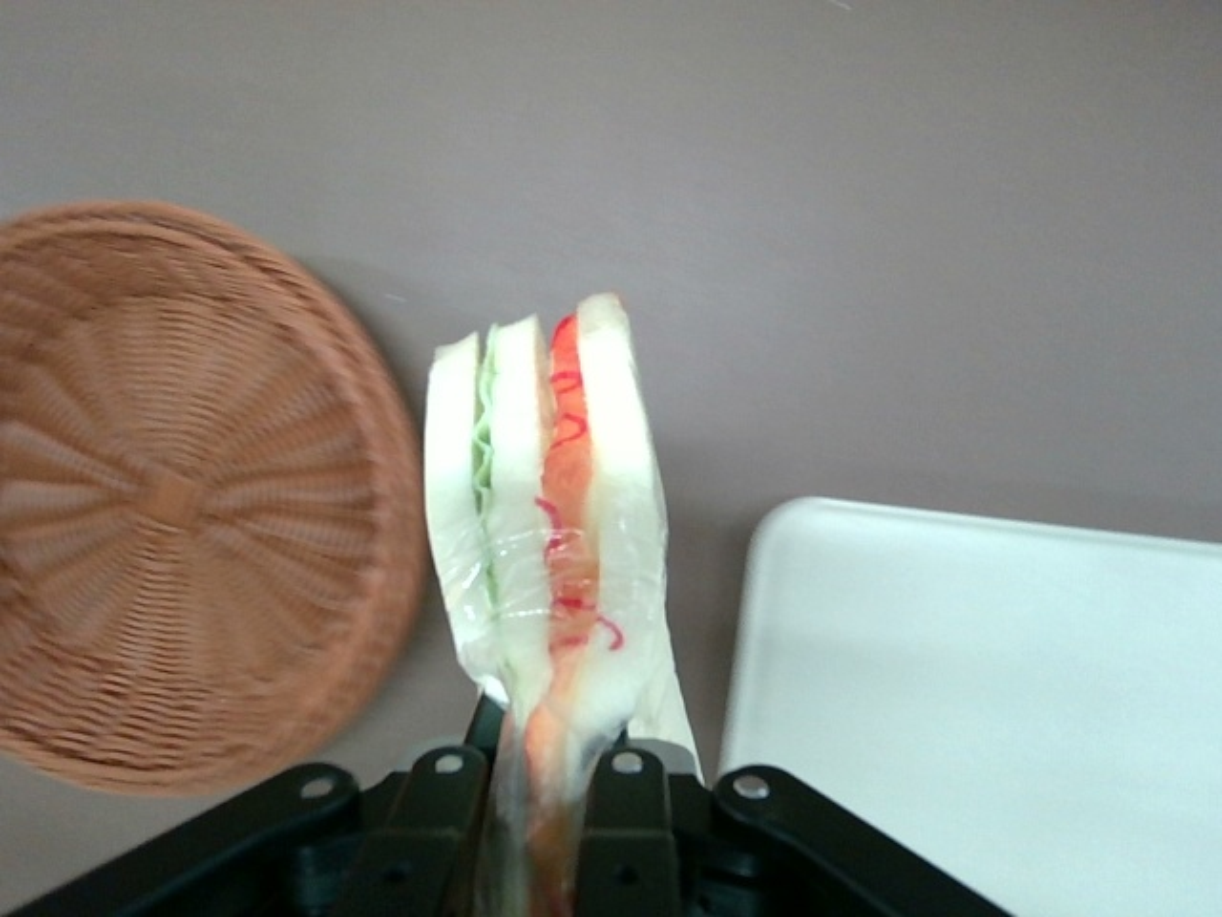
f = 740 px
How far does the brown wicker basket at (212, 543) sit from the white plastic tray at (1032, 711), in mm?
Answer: That's roughly 455 mm.
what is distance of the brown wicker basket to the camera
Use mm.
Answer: Around 401 mm.
